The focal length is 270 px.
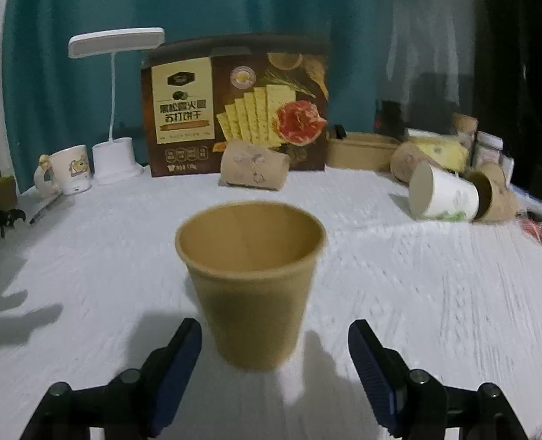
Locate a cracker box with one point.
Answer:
(234, 103)

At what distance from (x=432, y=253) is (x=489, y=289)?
75mm

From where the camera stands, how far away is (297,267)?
4.00 inches

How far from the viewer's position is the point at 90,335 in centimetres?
15.3

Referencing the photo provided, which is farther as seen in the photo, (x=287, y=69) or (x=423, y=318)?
(x=287, y=69)

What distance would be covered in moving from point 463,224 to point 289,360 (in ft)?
1.010

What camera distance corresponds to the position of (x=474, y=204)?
27.9 cm

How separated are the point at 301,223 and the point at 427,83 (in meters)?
1.168

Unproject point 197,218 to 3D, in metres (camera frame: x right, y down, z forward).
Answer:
(-0.039, -0.002, 0.140)

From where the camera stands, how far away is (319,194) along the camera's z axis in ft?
1.257

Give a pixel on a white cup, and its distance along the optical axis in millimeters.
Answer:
[443,197], 277 millimeters

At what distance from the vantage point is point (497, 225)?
11.72 inches

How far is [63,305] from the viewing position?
17.7cm

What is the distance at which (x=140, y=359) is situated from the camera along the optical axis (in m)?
0.141

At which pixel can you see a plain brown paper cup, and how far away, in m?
[252, 291], 0.101 m

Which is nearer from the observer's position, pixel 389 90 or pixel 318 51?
pixel 318 51

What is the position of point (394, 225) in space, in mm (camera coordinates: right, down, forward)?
(146, 3, 297)

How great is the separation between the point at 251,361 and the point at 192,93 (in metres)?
0.435

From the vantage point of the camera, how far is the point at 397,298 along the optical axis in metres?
0.190

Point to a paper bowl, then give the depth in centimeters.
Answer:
(357, 153), 48.9 centimeters

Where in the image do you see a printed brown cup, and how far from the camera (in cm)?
(254,171), 37.9 cm

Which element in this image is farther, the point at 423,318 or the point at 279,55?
the point at 279,55

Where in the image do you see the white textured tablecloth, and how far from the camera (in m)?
(94, 265), 0.231 m
